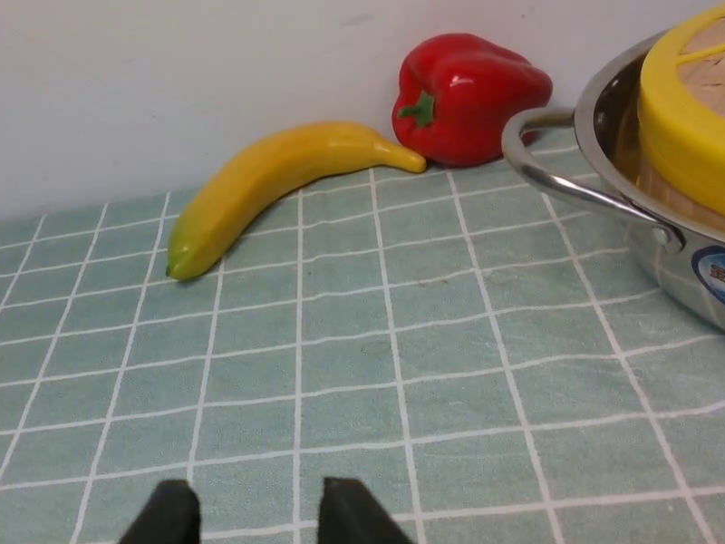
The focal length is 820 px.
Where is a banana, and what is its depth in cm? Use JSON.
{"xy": [283, 186], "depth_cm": 52.9}
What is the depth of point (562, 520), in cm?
29.7
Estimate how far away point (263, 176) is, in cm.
51.3
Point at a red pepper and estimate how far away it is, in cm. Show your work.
Position in the image: (468, 95)
Edges: (430, 161), (496, 44)
Apparent span = sqrt((496 - 430)^2 + (161 - 44)^2) = 134 px
Physical span ≈ 7.8 cm
Depth = focal length * physical span / apparent span = 820 * 7.8 / 134 = 47.7 cm
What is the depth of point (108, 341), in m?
0.455
